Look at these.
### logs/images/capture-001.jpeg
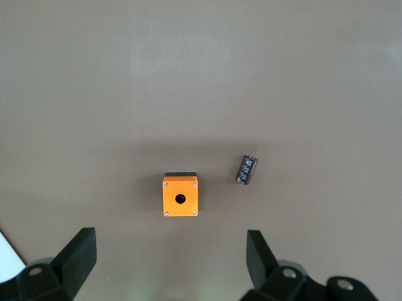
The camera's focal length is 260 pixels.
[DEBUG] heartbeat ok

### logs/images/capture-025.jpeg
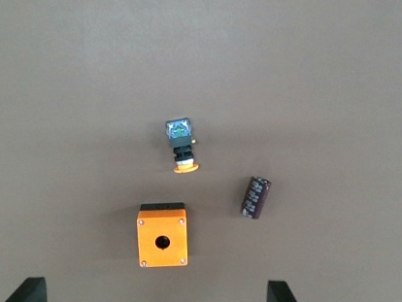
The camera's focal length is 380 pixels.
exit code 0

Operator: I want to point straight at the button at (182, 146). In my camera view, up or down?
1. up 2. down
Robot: 1
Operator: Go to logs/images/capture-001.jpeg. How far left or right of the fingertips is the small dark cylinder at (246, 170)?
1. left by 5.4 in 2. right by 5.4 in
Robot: 2
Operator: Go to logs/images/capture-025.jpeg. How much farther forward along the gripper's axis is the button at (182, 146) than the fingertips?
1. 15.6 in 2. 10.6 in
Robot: 1
